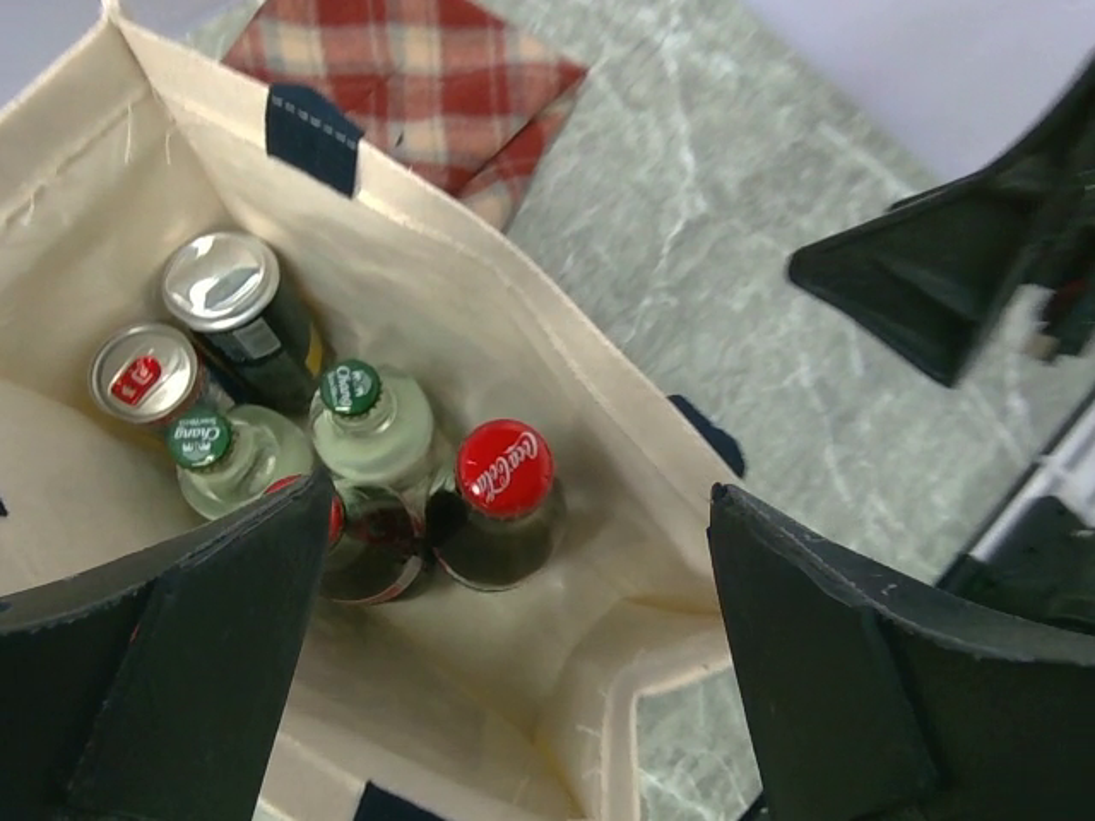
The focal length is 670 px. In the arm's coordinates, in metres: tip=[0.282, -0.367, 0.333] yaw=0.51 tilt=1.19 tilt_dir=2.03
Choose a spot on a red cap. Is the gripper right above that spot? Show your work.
Red cap: at (503, 460)
Where the gripper would land: (508, 517)
Error right in the picture ≈ -0.002 m
Error up in the picture ≈ 0.014 m
Picture right, in the arm's axes = (cos(yaw), sin(yaw)) = (cos(0.51), sin(0.51)) = (0.873, 0.488)
Picture up, in the arm's axes = (-sin(yaw), cos(yaw)) = (-0.488, 0.873)
Move = error right · picture right + error up · picture up = -0.002 · (0.873, 0.488) + 0.014 · (-0.488, 0.873) = (-0.009, 0.011) m
Goal = tip + move = (0.282, -0.367) + (-0.009, 0.011) = (0.273, -0.356) m
Length of the move = √((-0.009)² + 0.011²) = 0.014 m
Lined up (within 0.02 m)? 0.014 < 0.02, so yes
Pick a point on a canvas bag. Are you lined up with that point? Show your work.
Canvas bag: at (476, 705)
Where the gripper would land: (508, 517)
Error right in the picture ≈ 0.001 m
Error up in the picture ≈ -0.074 m
Picture right, in the arm's axes = (cos(yaw), sin(yaw)) = (cos(0.51), sin(0.51)) = (0.873, 0.488)
Picture up, in the arm's axes = (-sin(yaw), cos(yaw)) = (-0.488, 0.873)
Move = error right · picture right + error up · picture up = 0.001 · (0.873, 0.488) + (-0.074) · (-0.488, 0.873) = (0.037, -0.064) m
Goal = tip + move = (0.282, -0.367) + (0.037, -0.064) = (0.319, -0.431) m
Length of the move = √(0.037² + (-0.064)²) = 0.074 m
Lined up (within 0.02 m)? 0.074 ≥ 0.02, so no
